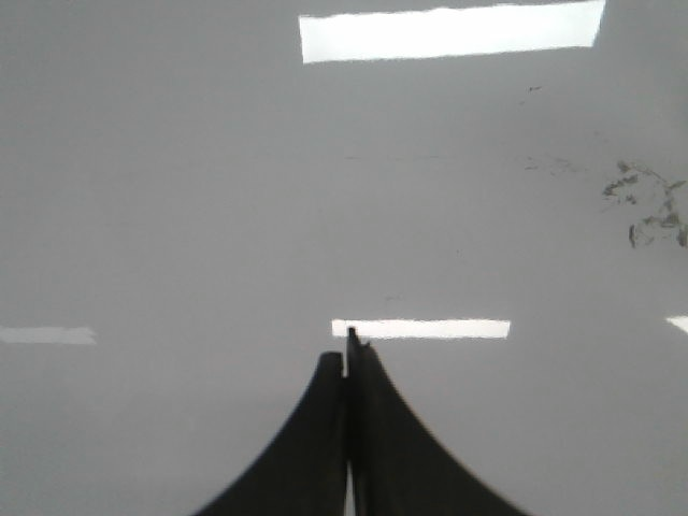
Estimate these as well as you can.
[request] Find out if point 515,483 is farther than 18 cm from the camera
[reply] yes
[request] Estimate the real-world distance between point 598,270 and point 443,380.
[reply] The straight-line distance between point 598,270 and point 443,380 is 12.1 cm.
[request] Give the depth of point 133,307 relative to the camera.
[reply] Looking through the camera, point 133,307 is about 35.9 cm away.
